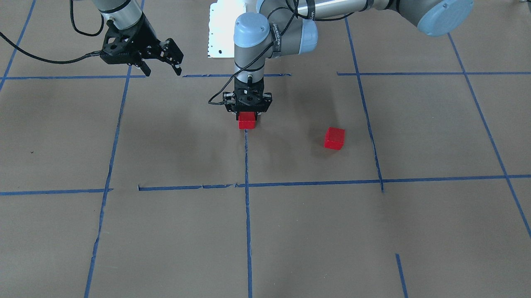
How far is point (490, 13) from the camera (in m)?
1.192
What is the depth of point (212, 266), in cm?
74.4
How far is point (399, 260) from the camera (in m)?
0.765
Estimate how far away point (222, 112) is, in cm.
93.2
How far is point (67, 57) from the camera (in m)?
0.990
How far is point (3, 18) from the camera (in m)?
1.052
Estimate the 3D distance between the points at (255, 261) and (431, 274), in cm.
46.4
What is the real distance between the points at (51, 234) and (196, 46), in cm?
73.4
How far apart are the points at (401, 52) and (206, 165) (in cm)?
82.5
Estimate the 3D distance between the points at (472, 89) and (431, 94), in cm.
15.1
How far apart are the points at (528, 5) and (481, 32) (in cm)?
27.0
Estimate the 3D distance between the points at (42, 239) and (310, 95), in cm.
87.8
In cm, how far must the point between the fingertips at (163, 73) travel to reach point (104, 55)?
17.9
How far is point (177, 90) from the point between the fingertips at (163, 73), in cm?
20.1
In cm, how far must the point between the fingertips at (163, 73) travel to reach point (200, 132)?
21.2
